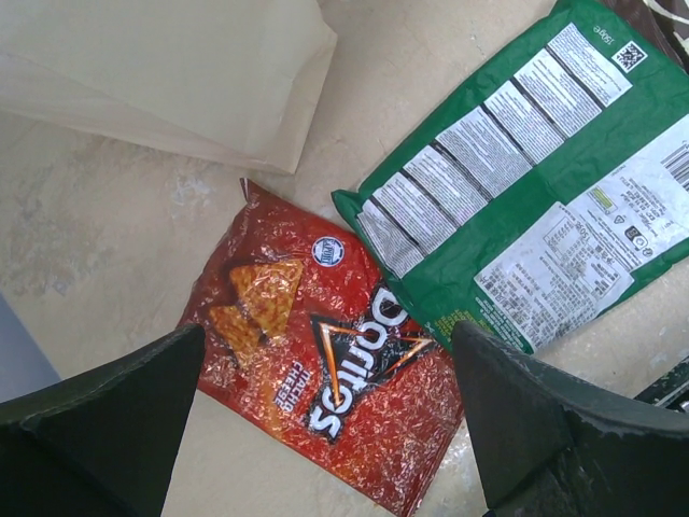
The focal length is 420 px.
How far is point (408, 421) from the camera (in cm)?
32.3
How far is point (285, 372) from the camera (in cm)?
32.9
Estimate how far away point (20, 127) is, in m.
0.402
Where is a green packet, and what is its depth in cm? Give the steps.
Position in the image: (528, 205)
Edge pixels: (451, 94), (625, 299)
Size in the image = sqrt((625 - 451)^2 + (299 - 94)^2) = 269 px
Real size ≈ 19.2 cm
Depth = focal length * real size / size in the image = 420 * 19.2 / 269 = 30.0 cm
